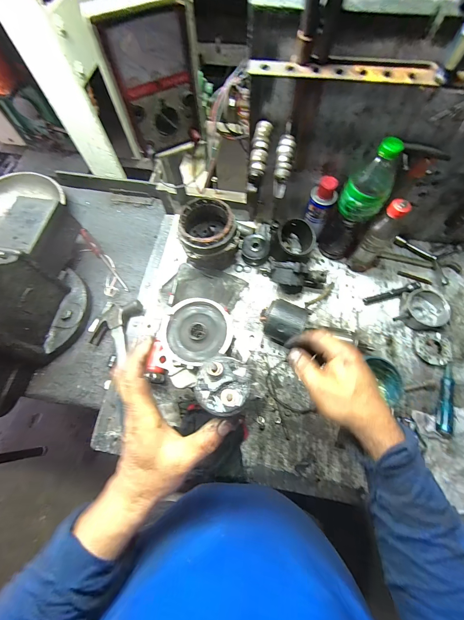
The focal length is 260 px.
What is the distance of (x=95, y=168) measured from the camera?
846mm

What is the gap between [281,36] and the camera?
331 mm

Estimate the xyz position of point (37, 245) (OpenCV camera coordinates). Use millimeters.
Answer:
(-408, -135, 539)

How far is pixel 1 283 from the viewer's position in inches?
17.66

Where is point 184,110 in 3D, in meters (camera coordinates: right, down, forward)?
(-0.075, -0.314, 0.403)

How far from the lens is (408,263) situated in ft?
2.014

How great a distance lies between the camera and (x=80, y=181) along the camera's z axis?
76.8 centimetres

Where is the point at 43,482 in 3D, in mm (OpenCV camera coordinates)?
(-967, 884, 1317)

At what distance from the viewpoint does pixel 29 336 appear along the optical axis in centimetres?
52.7

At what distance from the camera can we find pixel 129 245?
718 mm

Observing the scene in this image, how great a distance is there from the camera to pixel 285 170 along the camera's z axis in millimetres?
394

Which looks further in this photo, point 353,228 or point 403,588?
point 353,228

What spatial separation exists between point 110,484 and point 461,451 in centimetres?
57.0

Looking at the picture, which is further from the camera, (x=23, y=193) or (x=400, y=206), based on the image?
(x=23, y=193)

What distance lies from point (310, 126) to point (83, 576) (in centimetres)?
63.9

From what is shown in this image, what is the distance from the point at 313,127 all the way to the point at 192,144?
0.675ft

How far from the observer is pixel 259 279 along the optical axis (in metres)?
0.617

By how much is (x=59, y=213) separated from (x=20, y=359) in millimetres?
326

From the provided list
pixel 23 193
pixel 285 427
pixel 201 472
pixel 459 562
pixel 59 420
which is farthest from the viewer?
pixel 59 420

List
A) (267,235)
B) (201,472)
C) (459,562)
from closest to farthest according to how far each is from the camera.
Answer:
1. (459,562)
2. (201,472)
3. (267,235)

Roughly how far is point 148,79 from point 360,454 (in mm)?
550

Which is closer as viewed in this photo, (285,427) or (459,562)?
(459,562)

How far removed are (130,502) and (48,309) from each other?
0.467m
